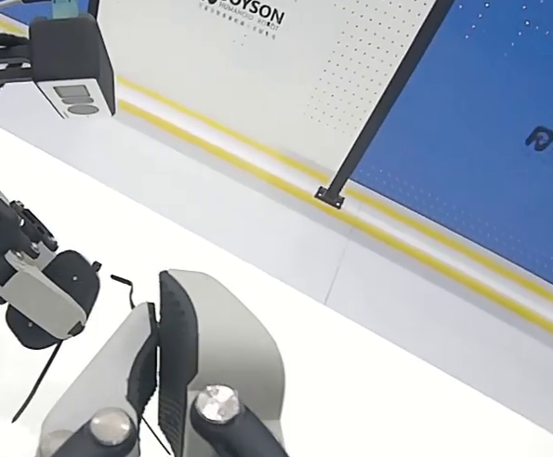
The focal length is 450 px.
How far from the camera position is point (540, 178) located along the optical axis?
199.0 centimetres

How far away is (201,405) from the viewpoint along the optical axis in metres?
0.079

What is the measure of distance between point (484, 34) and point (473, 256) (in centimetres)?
96.6

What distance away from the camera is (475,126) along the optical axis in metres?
1.933

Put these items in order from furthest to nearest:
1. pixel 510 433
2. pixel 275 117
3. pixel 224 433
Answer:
pixel 275 117 → pixel 510 433 → pixel 224 433

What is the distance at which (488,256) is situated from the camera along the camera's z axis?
7.503 feet

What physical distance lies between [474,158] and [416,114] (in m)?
0.289

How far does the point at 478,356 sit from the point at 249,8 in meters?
1.637

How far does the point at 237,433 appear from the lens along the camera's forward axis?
76mm

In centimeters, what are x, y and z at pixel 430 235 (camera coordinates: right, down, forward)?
(67.7, 4.8, 223.9)

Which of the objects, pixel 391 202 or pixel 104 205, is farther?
pixel 391 202

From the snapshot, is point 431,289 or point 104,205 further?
point 431,289

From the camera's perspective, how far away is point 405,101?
1940 millimetres

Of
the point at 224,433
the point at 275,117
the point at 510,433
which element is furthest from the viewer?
the point at 275,117

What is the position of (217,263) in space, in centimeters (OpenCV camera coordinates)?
(-8.1, 5.1, 58.7)

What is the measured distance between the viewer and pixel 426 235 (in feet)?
7.335

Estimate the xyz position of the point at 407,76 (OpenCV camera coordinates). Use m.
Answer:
(0.479, -0.563, 1.895)

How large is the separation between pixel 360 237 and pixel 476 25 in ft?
2.991

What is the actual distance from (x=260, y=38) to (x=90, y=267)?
189.4 cm

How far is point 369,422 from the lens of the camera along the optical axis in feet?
1.612

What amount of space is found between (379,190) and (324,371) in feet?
5.529

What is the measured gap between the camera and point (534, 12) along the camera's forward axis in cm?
172.8

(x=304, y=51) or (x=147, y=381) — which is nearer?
(x=147, y=381)
